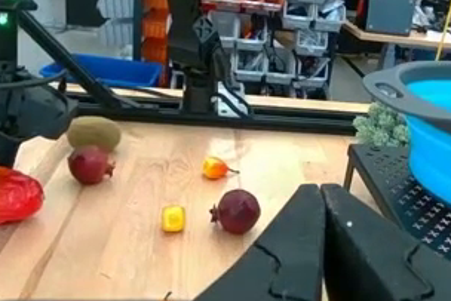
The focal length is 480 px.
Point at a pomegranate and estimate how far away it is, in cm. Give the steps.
Position in the image: (88, 160)
Endpoints: (80, 146), (99, 181)
Size in pixels = sqrt((99 - 80)^2 + (181 - 146)^2) = 40 px
True size: about 5.0 cm
Depth = focal length * true size / size in pixels = 480 * 5.0 / 40 = 60.0 cm
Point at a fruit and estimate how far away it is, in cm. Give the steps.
Position in the image: (236, 212)
Endpoints: (224, 229), (248, 193)
Size in pixels = sqrt((248 - 224)^2 + (229 - 193)^2) = 43 px
True size: about 4.6 cm
Depth = focal length * true size / size in pixels = 480 * 4.6 / 43 = 51.3 cm
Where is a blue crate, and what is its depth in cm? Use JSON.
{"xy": [135, 74], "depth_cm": 256.1}
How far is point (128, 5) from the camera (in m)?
2.855
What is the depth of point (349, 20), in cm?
262.1
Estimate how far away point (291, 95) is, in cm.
258.5
